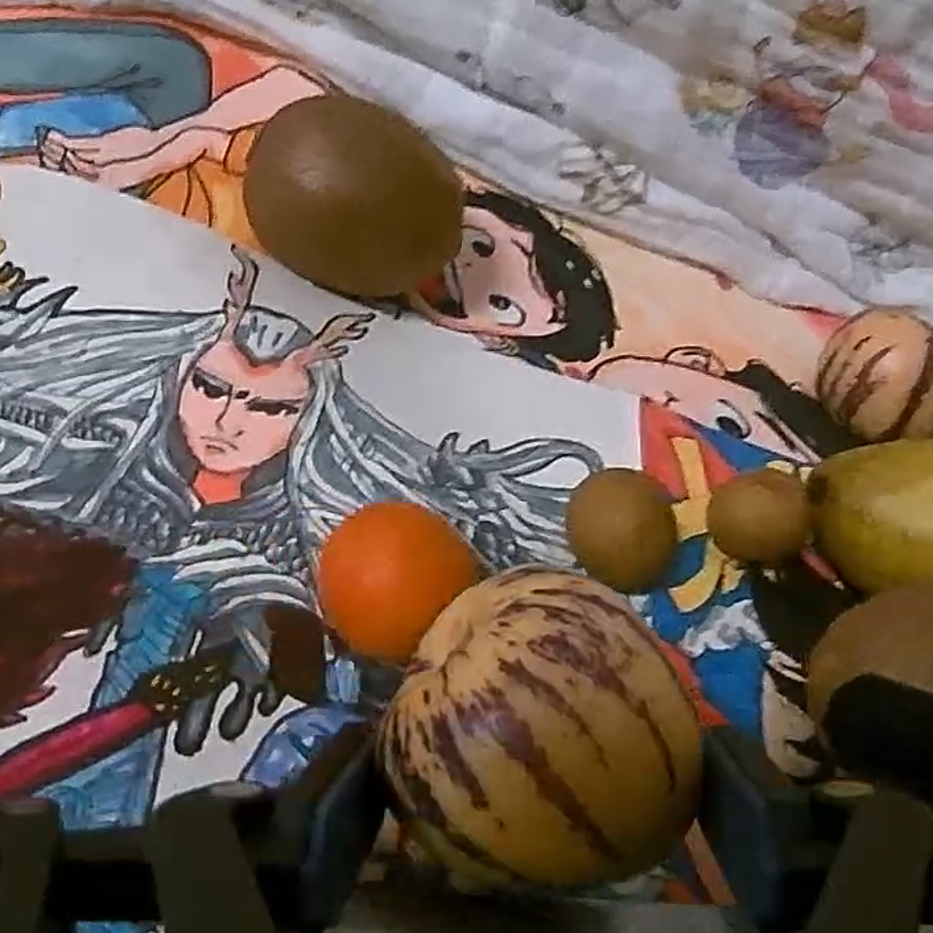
Which side of the round brown striped fruit located at (543,729), left or right as the camera sees it, would you poke so that it slides farther from the orange located at (396,562)?
A: left
B: right
Answer: A: left
If a sideways scanning beam hits the round brown striped fruit located at (543,729) after the orange located at (396,562), is it travelling toward the right or left?
A: left
B: right
Answer: B: right
